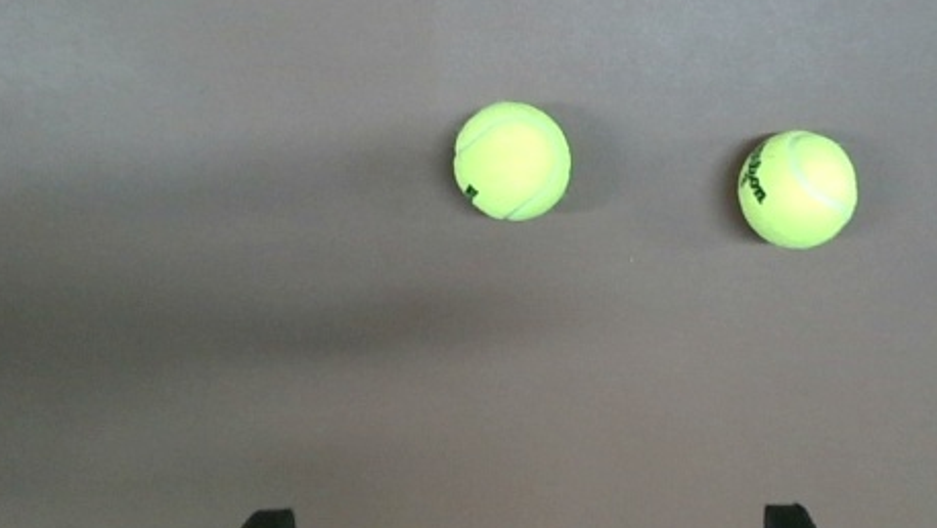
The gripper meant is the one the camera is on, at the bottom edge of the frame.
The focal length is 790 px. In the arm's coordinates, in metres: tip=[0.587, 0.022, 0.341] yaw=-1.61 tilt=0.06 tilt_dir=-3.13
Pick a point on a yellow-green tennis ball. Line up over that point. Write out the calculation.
Yellow-green tennis ball: pixel (798, 179)
Where the gripper would land: (559, 231)
Error right in the image ≈ 0.134 m
Error up in the image ≈ 0.038 m
Image right, in the arm's axes = (cos(yaw), sin(yaw)) = (cos(-1.61), sin(-1.61)) = (-0.039, -0.999)
Image up, in the arm's axes = (-sin(yaw), cos(yaw)) = (0.999, -0.039)
Move = error right · image right + error up · image up = 0.134 · (-0.039, -0.999) + 0.038 · (0.999, -0.039) = (0.033, -0.135) m
Target = tip + move = (0.587, 0.022) + (0.033, -0.135) = (0.620, -0.113) m
Length of the move = √(0.033² + (-0.135)²) = 0.139 m
Already lined up (within 0.02 m)? 0.139 ≥ 0.02, so no
